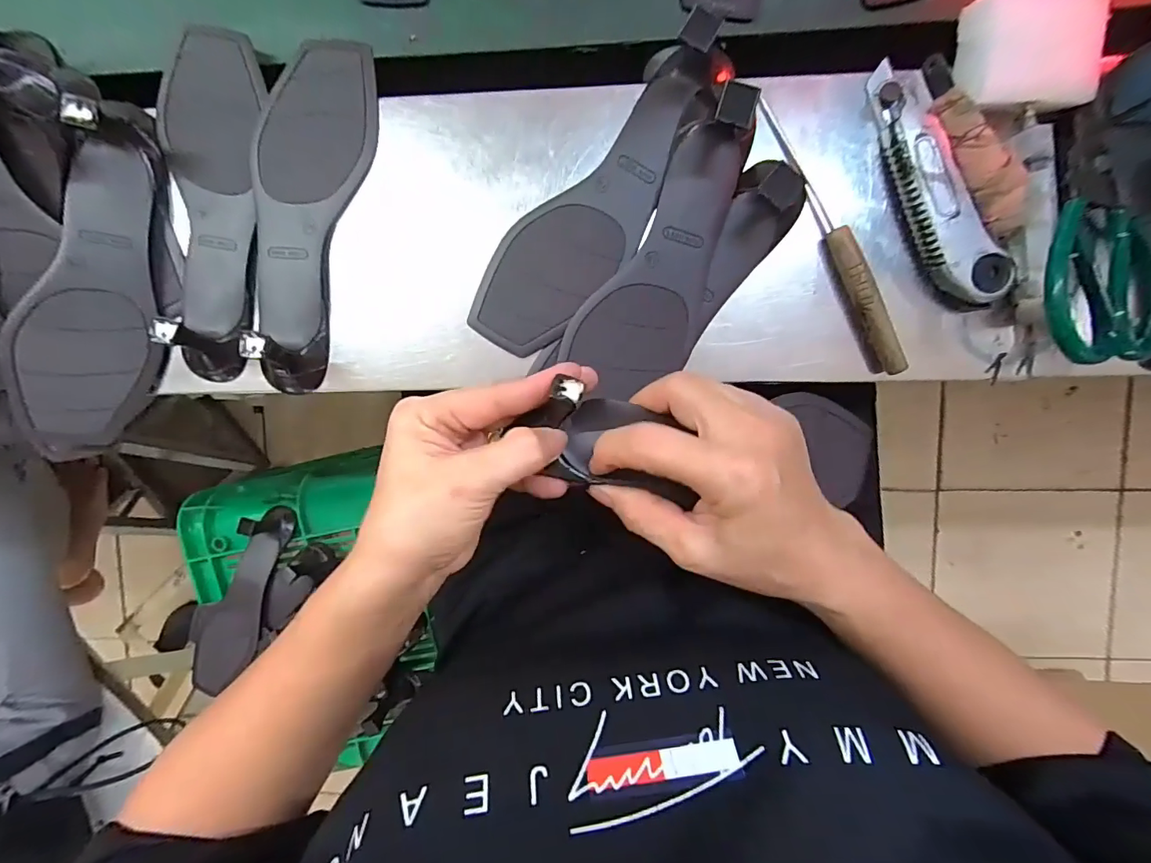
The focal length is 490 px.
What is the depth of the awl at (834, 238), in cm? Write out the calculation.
Edges: (761, 93), (882, 373)
Actual size across the view ≈ 19.9 cm
Size in the image = √((882 - 761)² + (373 - 93)²) = 305 px
Distance = focal length × actual size / size in the image = 490 × 19.9 / 305 = 32.0 cm
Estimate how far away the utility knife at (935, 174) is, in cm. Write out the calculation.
Edges: (866, 83), (989, 306)
Actual size across the view ≈ 16.6 cm
Size in the image = √((989 - 866)² + (306 - 83)²) = 255 px
Distance = focal length × actual size / size in the image = 490 × 16.6 / 255 = 31.9 cm
